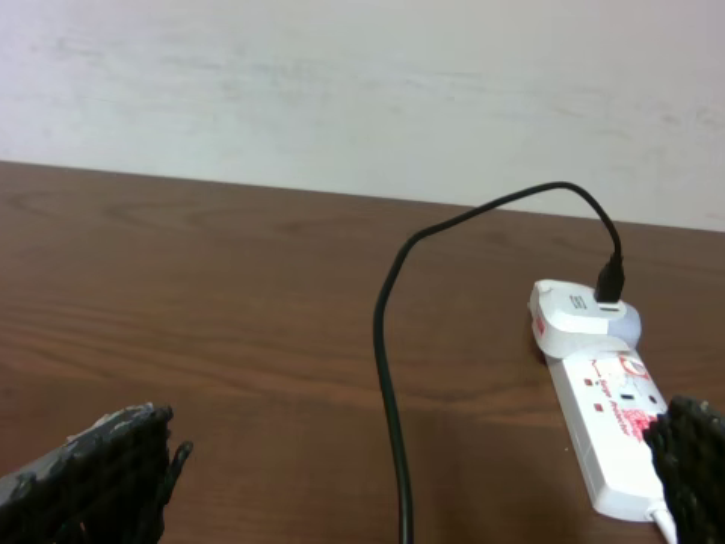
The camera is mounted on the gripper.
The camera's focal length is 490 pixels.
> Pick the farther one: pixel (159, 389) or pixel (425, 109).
pixel (425, 109)
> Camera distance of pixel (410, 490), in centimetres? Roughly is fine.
27
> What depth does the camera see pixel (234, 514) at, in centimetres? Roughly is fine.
26
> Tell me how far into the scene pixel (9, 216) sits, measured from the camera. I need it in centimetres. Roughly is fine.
54
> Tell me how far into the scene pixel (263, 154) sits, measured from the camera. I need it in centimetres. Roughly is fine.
62
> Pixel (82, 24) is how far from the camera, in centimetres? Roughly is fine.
56
